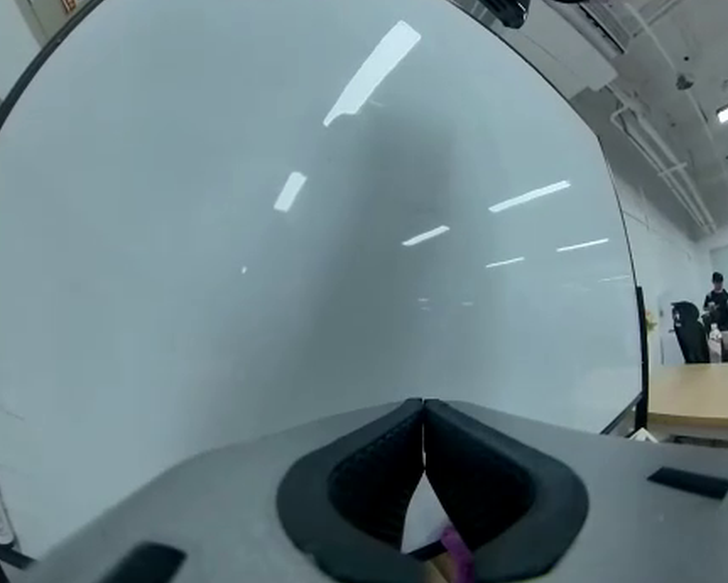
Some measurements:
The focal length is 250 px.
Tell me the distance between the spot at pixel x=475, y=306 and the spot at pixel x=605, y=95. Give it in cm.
282.2
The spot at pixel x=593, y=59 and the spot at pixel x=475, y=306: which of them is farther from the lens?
spot at pixel x=593, y=59
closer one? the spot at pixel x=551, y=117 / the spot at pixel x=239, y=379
spot at pixel x=239, y=379
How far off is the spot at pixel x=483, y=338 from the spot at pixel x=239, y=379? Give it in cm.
21.0
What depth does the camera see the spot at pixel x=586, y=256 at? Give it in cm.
35.7
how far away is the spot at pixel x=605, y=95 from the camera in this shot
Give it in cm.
125.1
